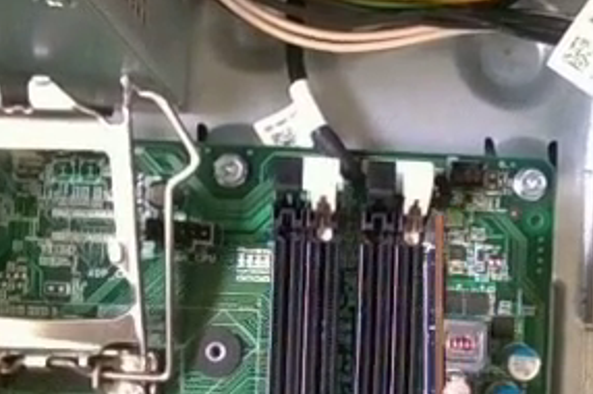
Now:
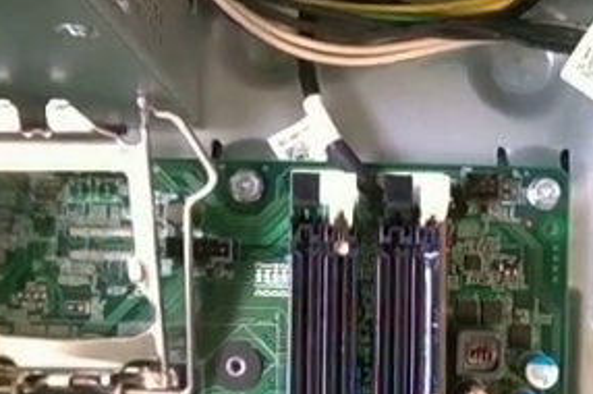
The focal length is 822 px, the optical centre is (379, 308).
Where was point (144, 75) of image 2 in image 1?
[127, 54]
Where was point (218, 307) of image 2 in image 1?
[199, 292]
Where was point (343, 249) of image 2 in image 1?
[325, 236]
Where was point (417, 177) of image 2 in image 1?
[401, 164]
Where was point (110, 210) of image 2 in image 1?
[93, 191]
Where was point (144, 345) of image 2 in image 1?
[123, 327]
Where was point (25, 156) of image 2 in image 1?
[7, 133]
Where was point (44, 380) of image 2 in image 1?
[22, 360]
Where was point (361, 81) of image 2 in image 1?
[350, 68]
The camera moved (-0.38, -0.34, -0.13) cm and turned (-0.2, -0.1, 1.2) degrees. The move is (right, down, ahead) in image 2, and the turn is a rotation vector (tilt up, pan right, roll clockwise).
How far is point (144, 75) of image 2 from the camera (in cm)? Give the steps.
In image 1: (127, 54)
Lens distortion: small
Without the rotation = (127, 54) rotated by (0.2, 0.1, -1.2) degrees = (123, 56)
Parallax in x = 123 - 144 = -21 px
Pixels from centre = 123 - 379 = -256 px
Depth = (focal length × move right - pixels from centre × move ahead) / parallax = (822 × (-0.38) - (-256) × (-0.13)) / (-21) = (-312.36 - 33.28) / (-21) = -345.64 / (-21) = 16.5 cm
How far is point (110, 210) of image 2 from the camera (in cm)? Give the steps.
In image 1: (93, 191)
Lens distortion: small
Without the rotation = (93, 191) rotated by (0.2, 0.1, -1.2) degrees = (92, 194)
Parallax in x = 92 - 110 = -18 px
Pixels from centre = 92 - 379 = -287 px
Depth = (focal length × move right - pixels from centre × move ahead) / parallax = (822 × (-0.38) - (-287) × (-0.13)) / (-18) = (-312.36 - 37.31) / (-18) = -349.67 / (-18) = 19.4 cm
